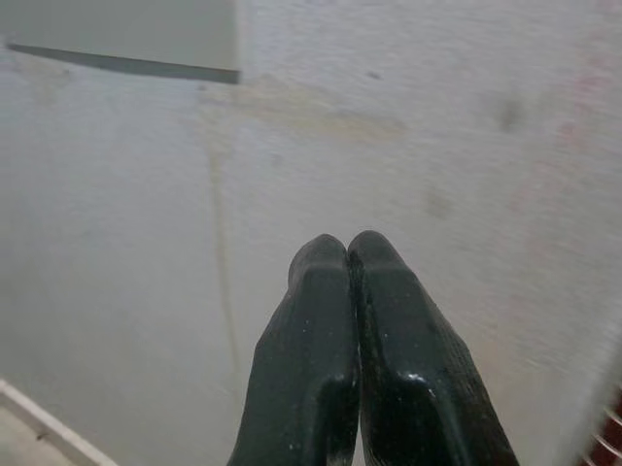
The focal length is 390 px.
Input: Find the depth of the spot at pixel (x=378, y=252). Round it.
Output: 8 centimetres
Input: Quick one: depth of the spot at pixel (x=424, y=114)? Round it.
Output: 23 centimetres
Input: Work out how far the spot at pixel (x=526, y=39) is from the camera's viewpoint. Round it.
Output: 19 centimetres
